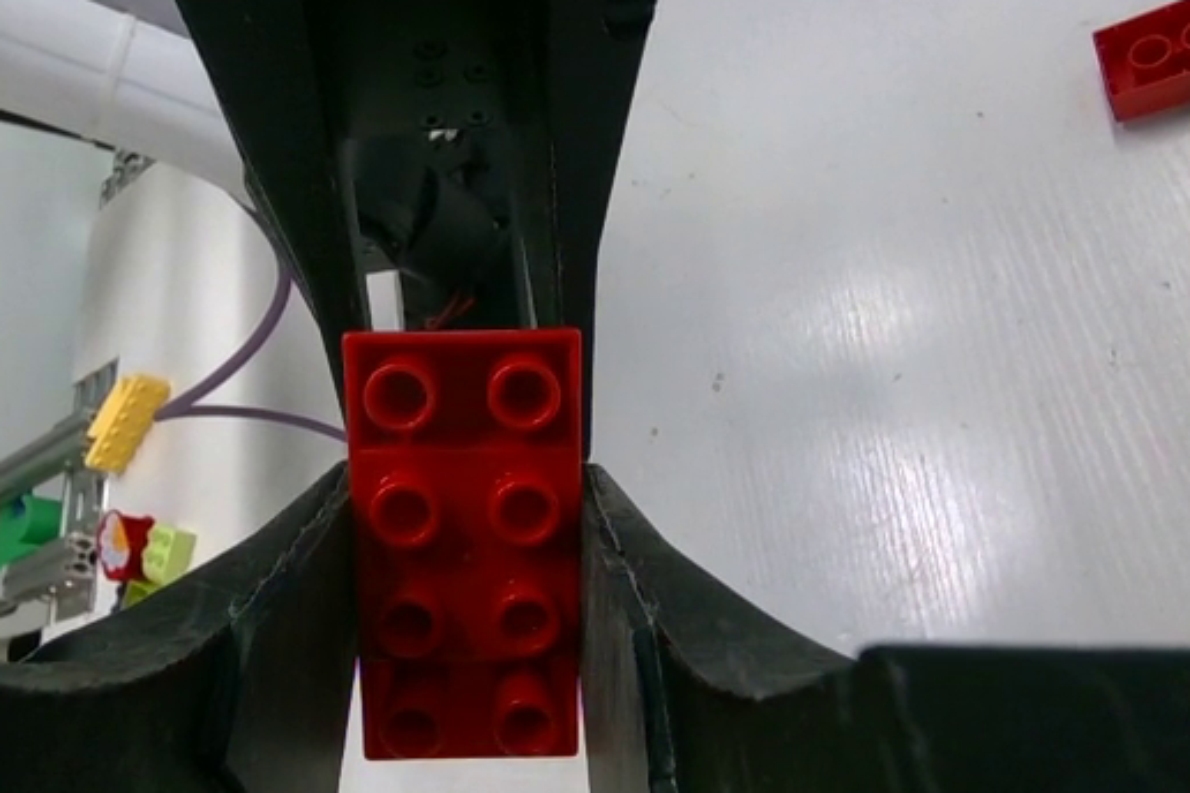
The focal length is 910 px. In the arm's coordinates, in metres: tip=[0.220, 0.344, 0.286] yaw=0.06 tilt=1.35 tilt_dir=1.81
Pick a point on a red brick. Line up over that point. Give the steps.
Red brick: at (467, 605)
Where the gripper would land: (943, 635)
Gap right in the image ≈ 0.011 m (measured parallel to the ground, though from here the point appears left of the landing spot)
Gap up in the image ≈ -0.023 m (measured parallel to the ground, though from here the point appears above the landing spot)
Image right, in the arm's axes = (cos(yaw), sin(yaw)) = (cos(0.06), sin(0.06)) = (0.998, 0.060)
Image up, in the arm's axes = (-sin(yaw), cos(yaw)) = (-0.060, 0.998)
Move = gap right × image right + gap up × image up = 0.011 × (0.998, 0.060) + (-0.023) × (-0.060, 0.998) = (0.012, -0.022) m
Goal = tip + move = (0.220, 0.344) + (0.012, -0.022) = (0.232, 0.322) m
Length of the move = √(0.012² + (-0.022)²) = 0.025 m
Lined up already (within 0.02 m)? 0.025 ≥ 0.02, so no
